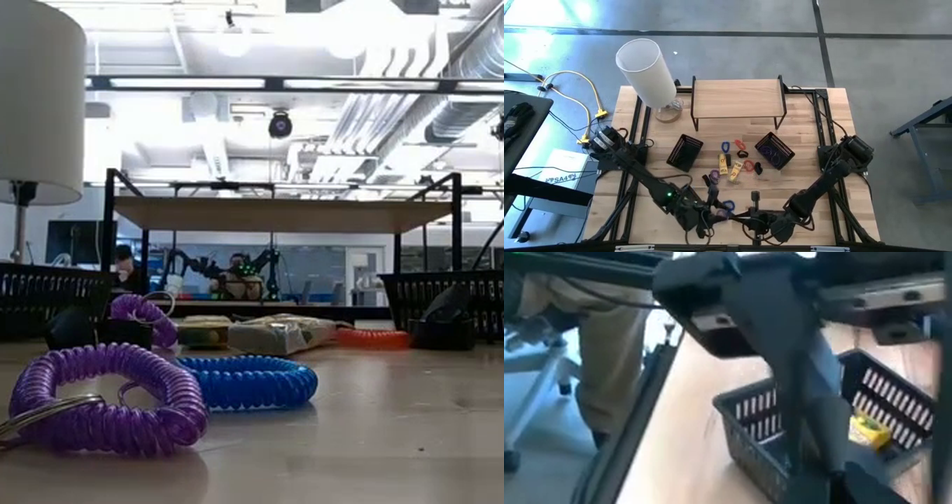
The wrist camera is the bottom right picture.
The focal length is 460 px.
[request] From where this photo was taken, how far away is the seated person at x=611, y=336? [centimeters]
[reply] approximately 108.7cm
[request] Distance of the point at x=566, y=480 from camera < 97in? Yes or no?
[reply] yes
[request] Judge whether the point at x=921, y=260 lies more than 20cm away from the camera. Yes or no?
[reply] no
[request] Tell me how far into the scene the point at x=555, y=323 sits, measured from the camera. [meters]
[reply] approximately 1.150m
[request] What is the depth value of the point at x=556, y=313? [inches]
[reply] approximately 44.1in
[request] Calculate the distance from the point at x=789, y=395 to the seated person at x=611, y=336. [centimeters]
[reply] approximately 98.0cm
